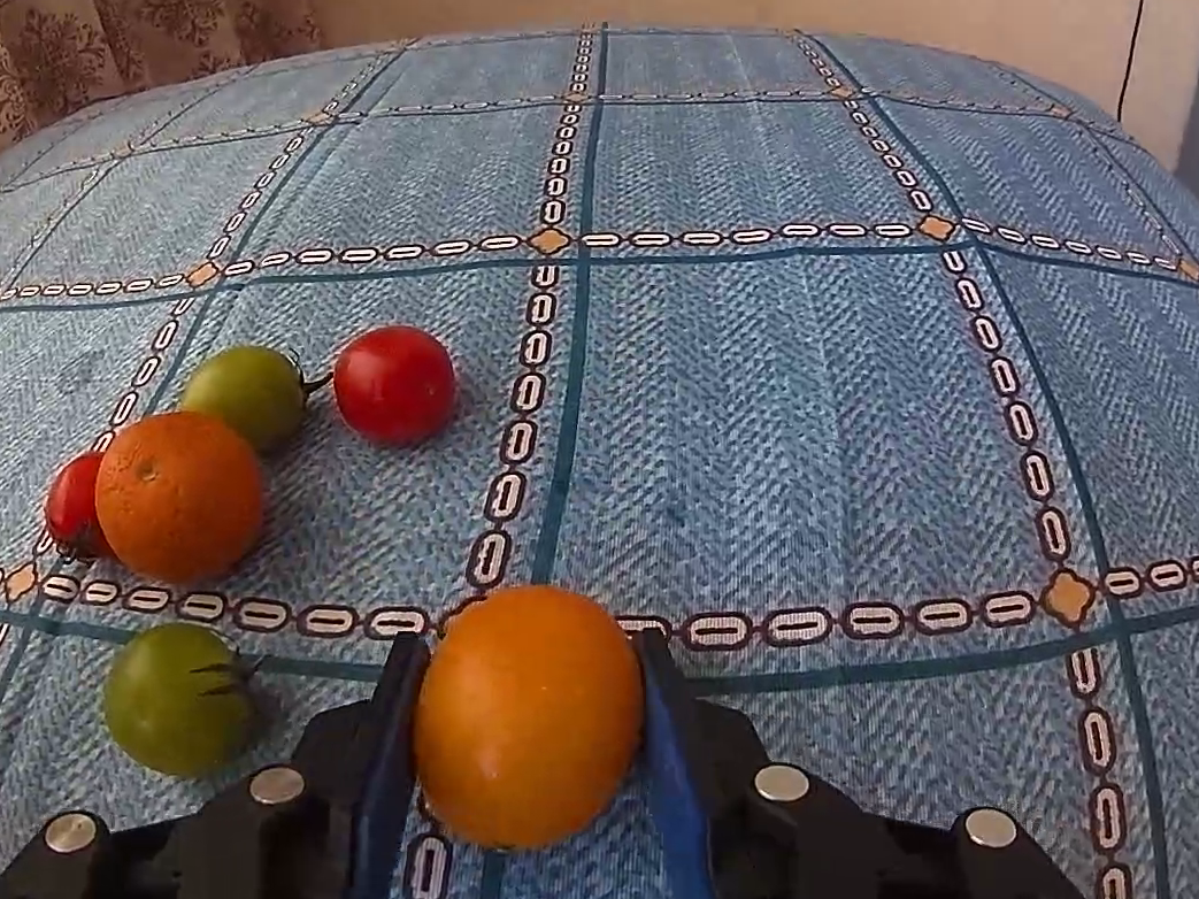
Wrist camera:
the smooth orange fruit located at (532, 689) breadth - 33 mm.
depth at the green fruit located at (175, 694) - 110 mm.
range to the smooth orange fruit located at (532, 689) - 97 mm.
